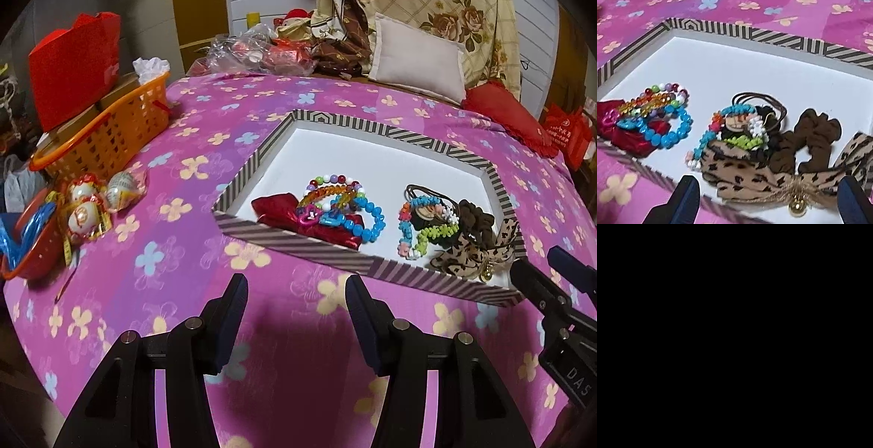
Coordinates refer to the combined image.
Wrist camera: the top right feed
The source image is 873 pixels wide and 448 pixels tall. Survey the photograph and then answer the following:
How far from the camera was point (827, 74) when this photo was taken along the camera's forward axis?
0.308 metres

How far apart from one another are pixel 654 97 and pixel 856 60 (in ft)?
0.780

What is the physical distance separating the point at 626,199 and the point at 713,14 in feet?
1.243

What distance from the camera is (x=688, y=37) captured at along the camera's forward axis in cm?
40.1

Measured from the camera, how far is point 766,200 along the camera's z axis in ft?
0.618

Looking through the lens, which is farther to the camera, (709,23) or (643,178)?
(709,23)

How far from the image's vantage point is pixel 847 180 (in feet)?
0.343

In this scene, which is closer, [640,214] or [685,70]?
[640,214]

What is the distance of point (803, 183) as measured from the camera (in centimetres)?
18.8

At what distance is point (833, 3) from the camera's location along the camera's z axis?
0.468 meters

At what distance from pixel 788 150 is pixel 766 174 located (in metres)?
0.041

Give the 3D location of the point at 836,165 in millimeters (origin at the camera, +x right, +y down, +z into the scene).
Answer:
(76, 40, 185)

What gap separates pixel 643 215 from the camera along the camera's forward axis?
204 millimetres

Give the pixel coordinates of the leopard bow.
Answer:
(762, 177)

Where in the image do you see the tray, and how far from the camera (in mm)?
(735, 40), 362 mm

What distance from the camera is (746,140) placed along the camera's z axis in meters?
0.221

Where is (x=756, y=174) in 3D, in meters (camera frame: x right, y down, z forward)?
(0.015, 0.045, 0.190)

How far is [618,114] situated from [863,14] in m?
0.405

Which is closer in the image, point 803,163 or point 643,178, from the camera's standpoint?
point 803,163
